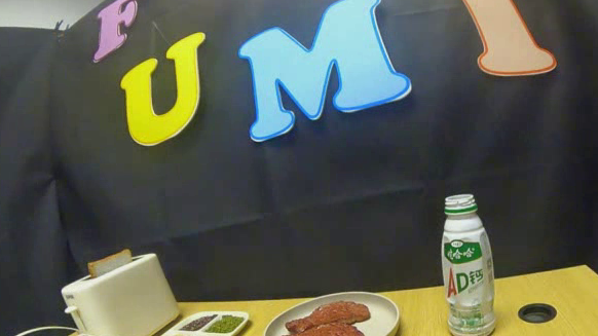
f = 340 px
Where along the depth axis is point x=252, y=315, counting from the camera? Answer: Approximately 56 cm.
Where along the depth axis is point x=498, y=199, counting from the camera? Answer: Approximately 49 cm.
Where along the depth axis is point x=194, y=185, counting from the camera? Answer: Approximately 75 cm.
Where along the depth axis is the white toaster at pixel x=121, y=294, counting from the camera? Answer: Approximately 51 cm.
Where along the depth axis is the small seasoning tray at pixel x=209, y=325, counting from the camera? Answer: Approximately 52 cm.
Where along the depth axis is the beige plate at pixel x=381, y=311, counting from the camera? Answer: Approximately 44 cm.
